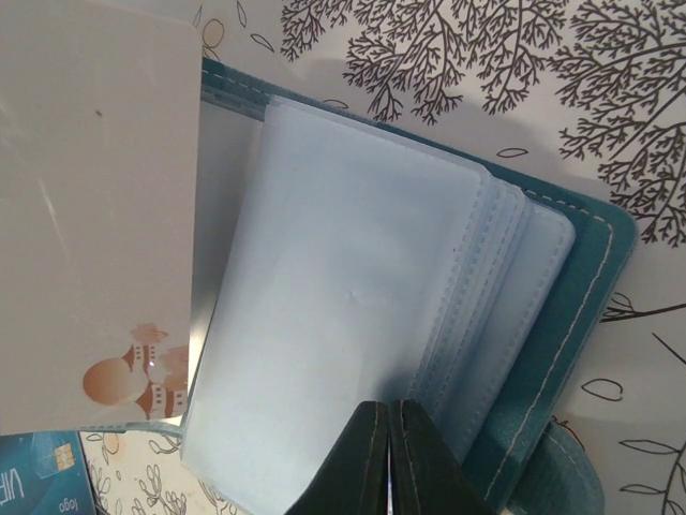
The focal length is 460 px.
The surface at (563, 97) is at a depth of 8.4 cm.
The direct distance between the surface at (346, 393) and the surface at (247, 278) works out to 3.4 cm.
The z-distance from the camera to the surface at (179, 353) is 10.8 cm.
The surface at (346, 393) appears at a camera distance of 9.8 cm.
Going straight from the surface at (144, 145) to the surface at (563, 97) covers 8.0 cm.
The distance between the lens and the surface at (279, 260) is 10.3 cm.
